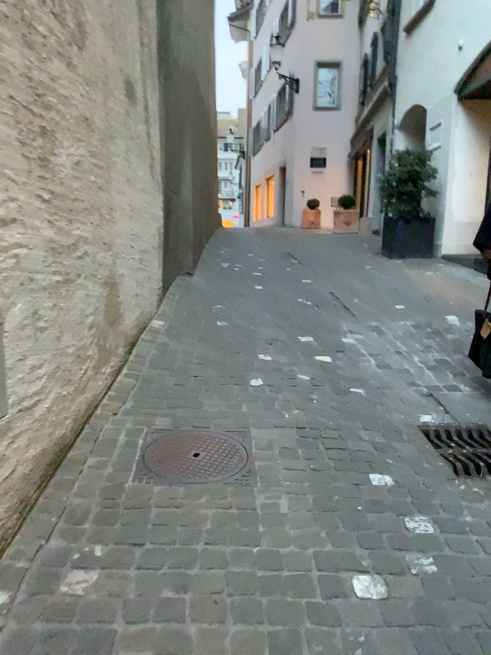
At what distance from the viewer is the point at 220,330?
167 inches

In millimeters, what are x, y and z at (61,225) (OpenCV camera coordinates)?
(-720, -374, 2131)

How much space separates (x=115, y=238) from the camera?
307 centimetres

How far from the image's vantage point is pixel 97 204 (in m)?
2.65

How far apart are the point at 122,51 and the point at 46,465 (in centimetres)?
257

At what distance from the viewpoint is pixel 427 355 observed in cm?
386

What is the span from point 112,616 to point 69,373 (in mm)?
1017

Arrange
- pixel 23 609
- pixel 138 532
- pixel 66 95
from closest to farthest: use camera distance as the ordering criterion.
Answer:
1. pixel 23 609
2. pixel 138 532
3. pixel 66 95

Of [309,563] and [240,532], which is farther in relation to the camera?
[240,532]

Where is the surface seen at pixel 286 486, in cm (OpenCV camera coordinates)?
(17, 67, 220)

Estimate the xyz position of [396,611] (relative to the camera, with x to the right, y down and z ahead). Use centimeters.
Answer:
(45, 85, 159)

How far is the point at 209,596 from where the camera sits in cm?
159

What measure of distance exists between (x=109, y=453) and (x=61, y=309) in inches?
26.7

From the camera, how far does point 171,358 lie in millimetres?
3576

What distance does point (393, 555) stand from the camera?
5.94 feet

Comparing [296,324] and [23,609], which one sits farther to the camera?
[296,324]

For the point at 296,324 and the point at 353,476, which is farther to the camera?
the point at 296,324

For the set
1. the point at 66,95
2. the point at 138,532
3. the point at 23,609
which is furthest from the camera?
the point at 66,95

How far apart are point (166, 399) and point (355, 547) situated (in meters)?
1.44

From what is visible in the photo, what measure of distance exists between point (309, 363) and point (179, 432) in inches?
50.2

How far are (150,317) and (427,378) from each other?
2170mm

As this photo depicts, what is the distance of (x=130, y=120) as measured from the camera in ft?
12.0

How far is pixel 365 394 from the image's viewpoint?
3.19 metres
